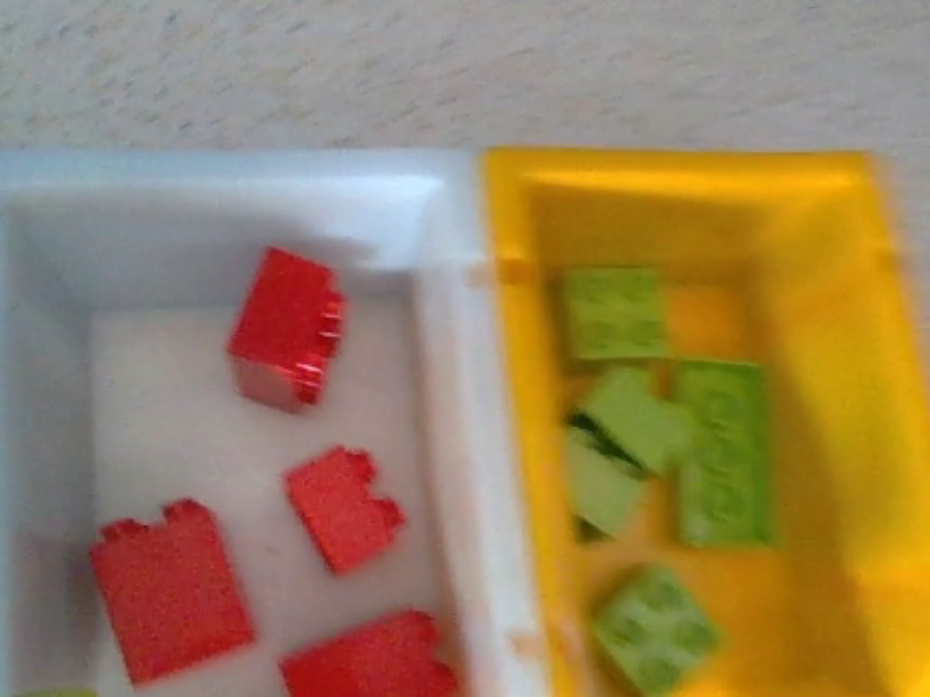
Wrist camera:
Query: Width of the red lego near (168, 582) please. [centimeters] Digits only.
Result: 3.1
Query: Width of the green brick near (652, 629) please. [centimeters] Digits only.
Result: 3.3
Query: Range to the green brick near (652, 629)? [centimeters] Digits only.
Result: 25.3
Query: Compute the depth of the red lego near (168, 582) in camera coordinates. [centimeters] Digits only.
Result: 21.5
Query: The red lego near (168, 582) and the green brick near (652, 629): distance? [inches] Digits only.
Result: 5.5
